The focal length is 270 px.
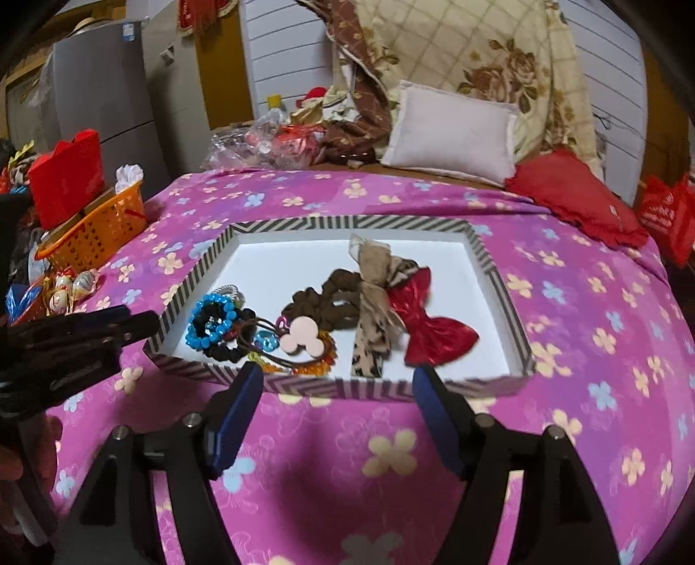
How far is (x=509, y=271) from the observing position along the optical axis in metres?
0.284

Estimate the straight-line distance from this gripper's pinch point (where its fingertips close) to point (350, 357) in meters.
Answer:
0.090

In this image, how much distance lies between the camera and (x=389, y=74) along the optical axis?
25.89 inches

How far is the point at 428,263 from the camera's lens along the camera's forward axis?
0.982 ft

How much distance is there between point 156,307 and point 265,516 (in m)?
0.282

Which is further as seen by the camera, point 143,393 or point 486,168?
point 486,168

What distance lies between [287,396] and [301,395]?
13 millimetres

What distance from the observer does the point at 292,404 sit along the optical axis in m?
0.192

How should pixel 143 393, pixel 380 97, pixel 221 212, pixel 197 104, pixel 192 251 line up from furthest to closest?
pixel 197 104, pixel 380 97, pixel 221 212, pixel 192 251, pixel 143 393

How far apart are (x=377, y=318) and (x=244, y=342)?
0.401 feet

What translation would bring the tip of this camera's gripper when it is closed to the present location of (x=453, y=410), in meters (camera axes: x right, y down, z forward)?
(0.039, 0.002, -0.051)

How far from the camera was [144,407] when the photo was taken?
18.7cm

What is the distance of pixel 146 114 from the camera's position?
0.867m

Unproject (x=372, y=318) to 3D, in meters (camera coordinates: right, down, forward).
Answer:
(0.026, 0.015, 0.187)

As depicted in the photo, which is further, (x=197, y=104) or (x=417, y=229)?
(x=197, y=104)

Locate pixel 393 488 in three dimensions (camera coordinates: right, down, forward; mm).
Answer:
(38, 124, 137)

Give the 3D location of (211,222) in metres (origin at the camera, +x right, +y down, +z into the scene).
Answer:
(-0.243, -0.147, 0.466)

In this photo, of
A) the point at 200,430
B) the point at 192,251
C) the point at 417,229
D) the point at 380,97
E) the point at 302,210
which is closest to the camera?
the point at 200,430

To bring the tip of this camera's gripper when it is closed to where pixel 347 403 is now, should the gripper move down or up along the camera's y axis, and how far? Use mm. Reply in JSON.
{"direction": "down", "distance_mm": 44}

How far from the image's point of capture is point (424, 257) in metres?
0.309

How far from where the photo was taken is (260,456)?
0.161 meters

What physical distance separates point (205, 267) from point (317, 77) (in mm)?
1009

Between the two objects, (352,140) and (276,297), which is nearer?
(276,297)

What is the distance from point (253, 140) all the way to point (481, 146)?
77.0 centimetres

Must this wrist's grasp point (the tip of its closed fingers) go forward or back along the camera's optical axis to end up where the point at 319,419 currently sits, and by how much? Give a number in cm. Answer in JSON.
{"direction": "forward", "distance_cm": 5.2}

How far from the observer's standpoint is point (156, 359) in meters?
0.196

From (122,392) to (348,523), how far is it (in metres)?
0.248
